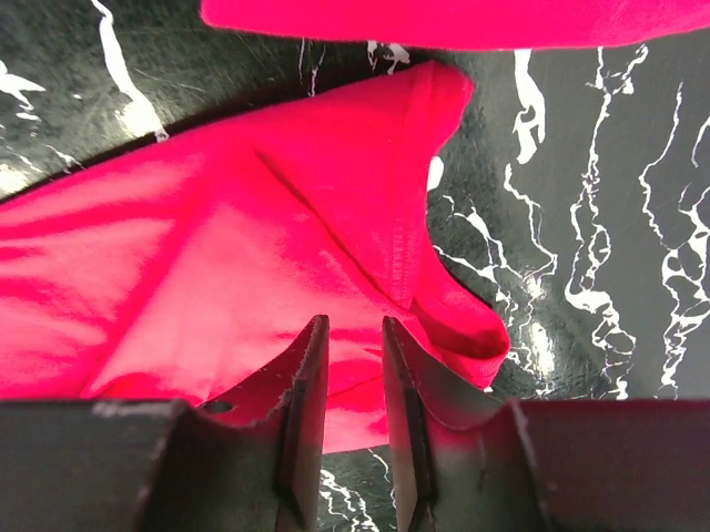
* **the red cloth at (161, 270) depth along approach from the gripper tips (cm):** 4.4
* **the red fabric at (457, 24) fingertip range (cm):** 9.7
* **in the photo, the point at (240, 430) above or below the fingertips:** below
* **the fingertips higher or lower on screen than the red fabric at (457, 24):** lower
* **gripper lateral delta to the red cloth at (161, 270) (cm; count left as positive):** 8.7
